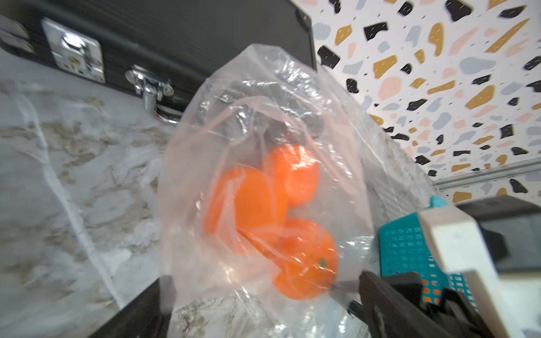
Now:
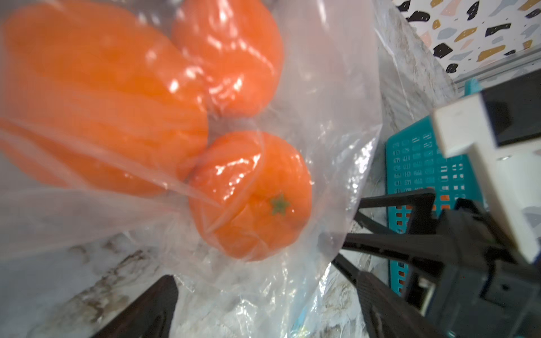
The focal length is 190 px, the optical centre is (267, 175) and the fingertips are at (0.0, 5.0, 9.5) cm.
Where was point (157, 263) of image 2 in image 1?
[223, 297]
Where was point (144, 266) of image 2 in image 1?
[215, 297]
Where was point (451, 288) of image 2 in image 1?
out of view
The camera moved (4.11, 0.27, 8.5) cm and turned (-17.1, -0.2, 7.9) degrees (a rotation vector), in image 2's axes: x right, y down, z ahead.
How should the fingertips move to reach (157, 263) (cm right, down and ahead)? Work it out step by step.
Match in image 1: (223, 297)
Lens distortion: small
With the camera's turn undone = (223, 297) rotated by (17.1, 0.2, -7.9) degrees = (241, 232)
Disparity in x = 241 - 157 = 84 px
Pixels from centre = 241 - 267 = -26 px
Depth = (focal length * move right - pixels from centre * move ahead) / disparity = (190 * 4.11 - (-26) * 8.5) / 84 = (780.9 - (-221)) / 84 = 1001.9 / 84 = 11.9 cm
Right of the camera ~ -6.9 cm
Down from the camera ~ 5.1 cm
From the fingertips = (right, down, depth) - fingertips = (-6.9, 5.1, 11.9) - (0.0, 5.0, 9.5) = (-6.9, 0.1, 2.4) cm
Is that point where the fingertips would close? no
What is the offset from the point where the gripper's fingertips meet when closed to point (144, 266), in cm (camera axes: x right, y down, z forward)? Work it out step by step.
Match in image 1: (215, 297)
Lens distortion: small
With the camera's turn undone = (215, 297) rotated by (17.1, 0.2, -7.9) degrees = (234, 233)
Disparity in x = 234 - 144 = 90 px
Pixels from centre = 234 - 267 = -33 px
Depth = (focal length * move right - pixels from centre * move ahead) / disparity = (190 * 4.11 - (-33) * 8.5) / 90 = (780.9 - (-280.5)) / 90 = 1061.4 / 90 = 11.8 cm
Right of the camera ~ -7.6 cm
Down from the camera ~ 5.2 cm
From the fingertips = (right, down, depth) - fingertips = (-7.6, 5.2, 11.8) - (0.0, 5.0, 9.5) = (-7.6, 0.2, 2.3) cm
Is that point where the fingertips would close? no
